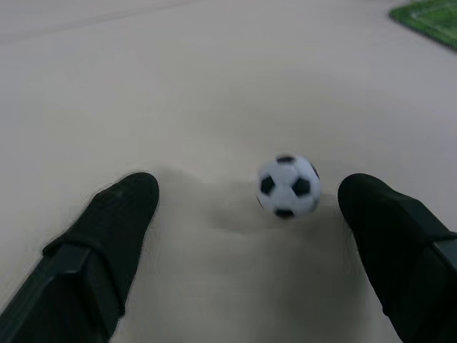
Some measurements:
Can you estimate how wide the soccer ball actually is? Answer in centimetres.
2.0 centimetres
